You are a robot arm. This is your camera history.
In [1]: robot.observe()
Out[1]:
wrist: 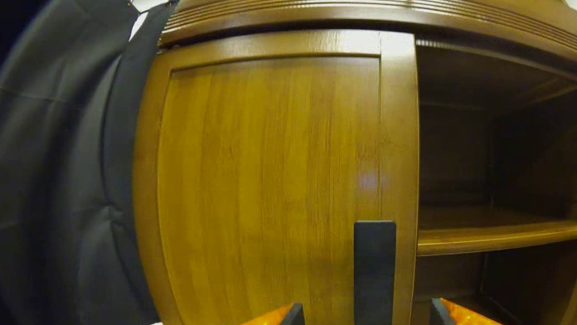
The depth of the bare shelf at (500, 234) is 19.5 centimeters.
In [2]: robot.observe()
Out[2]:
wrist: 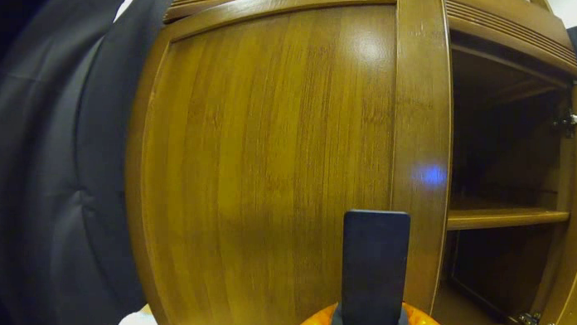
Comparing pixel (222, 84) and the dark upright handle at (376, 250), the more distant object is pixel (222, 84).
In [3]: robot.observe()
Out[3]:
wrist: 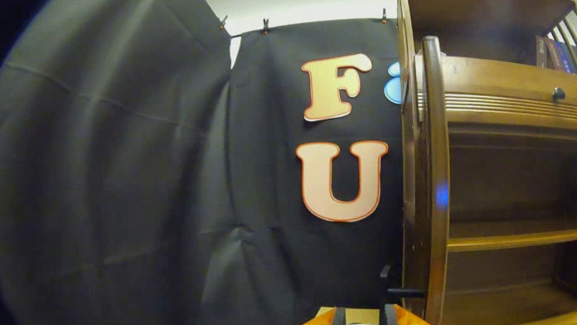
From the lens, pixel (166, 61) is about 68.1 centimeters away.
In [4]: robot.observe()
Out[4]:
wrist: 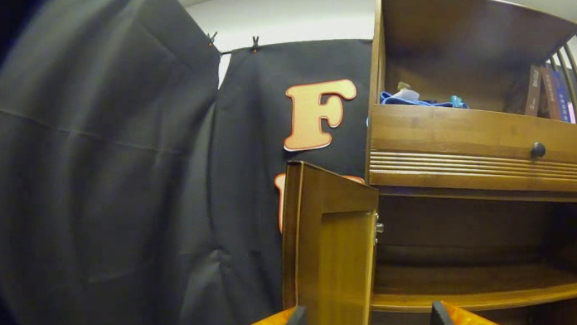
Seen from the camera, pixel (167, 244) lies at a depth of 74.9 centimeters.
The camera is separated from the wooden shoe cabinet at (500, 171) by 30.8 centimeters.
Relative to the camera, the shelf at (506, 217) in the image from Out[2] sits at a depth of 21.4 centimeters.
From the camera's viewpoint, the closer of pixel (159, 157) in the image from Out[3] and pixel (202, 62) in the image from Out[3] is pixel (159, 157) in the image from Out[3].
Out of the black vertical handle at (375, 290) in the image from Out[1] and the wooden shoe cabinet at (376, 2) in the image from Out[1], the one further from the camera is the wooden shoe cabinet.
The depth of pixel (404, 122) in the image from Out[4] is 35.1 centimeters.
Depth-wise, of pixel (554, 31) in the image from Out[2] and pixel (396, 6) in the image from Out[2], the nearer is pixel (396, 6) in the image from Out[2].
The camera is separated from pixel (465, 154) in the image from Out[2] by 51.7 centimeters.
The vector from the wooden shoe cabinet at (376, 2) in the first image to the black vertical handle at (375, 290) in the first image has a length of 29.1 centimeters.
